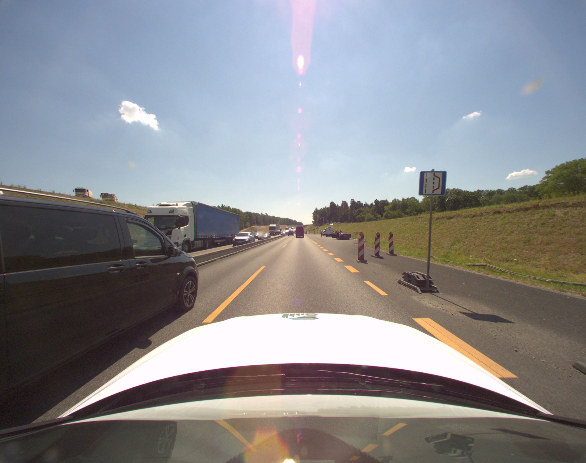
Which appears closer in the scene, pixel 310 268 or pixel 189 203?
pixel 310 268

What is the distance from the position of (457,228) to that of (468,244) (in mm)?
3467

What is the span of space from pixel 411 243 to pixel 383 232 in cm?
1238

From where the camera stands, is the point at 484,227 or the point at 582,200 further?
the point at 484,227

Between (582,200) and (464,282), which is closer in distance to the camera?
(464,282)

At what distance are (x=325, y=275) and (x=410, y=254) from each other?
33.2ft

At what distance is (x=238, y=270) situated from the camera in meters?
8.69

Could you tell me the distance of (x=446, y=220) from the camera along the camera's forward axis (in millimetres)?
19566

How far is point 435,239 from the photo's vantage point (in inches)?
686

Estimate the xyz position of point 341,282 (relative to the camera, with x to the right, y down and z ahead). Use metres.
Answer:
(1.33, 1.54, 6.54)

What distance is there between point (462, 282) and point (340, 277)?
11.6ft

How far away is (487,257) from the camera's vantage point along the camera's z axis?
36.8 feet

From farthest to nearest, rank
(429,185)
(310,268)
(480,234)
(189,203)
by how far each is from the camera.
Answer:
(189,203) > (480,234) > (310,268) > (429,185)

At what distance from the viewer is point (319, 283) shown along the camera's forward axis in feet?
21.2

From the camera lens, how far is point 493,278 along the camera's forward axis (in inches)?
272

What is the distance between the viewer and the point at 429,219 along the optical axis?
893 inches

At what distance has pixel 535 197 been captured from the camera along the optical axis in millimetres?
12669

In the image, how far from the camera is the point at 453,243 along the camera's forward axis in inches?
587

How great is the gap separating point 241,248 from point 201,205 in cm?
543

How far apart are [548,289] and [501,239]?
25.8 feet

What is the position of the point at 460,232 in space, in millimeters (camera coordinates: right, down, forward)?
(11803, 146, 15819)

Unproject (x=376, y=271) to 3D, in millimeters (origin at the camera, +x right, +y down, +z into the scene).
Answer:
(2980, 1530, 8183)

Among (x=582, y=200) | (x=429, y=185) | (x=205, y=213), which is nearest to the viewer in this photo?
(x=429, y=185)
